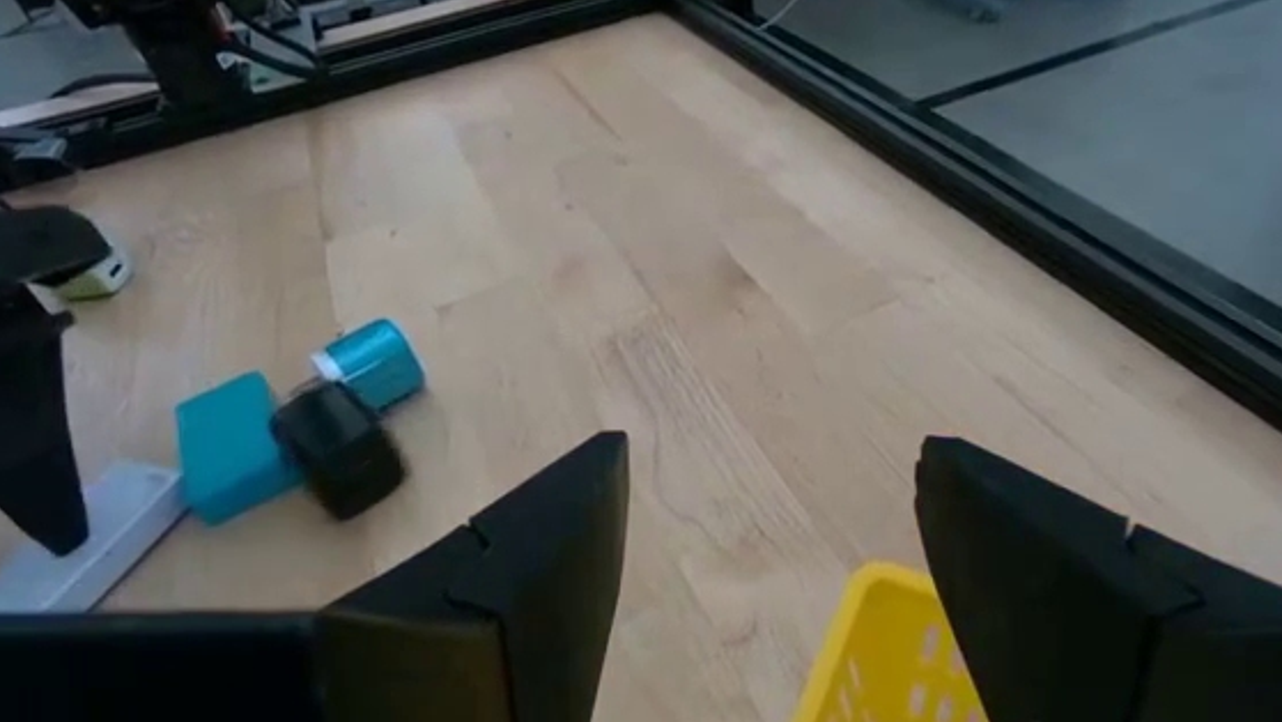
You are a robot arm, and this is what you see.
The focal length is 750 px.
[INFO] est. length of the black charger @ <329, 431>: 5.1 centimetres.
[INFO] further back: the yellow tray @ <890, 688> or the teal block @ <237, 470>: The teal block.
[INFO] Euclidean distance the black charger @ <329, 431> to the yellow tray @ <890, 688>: 20.3 centimetres.
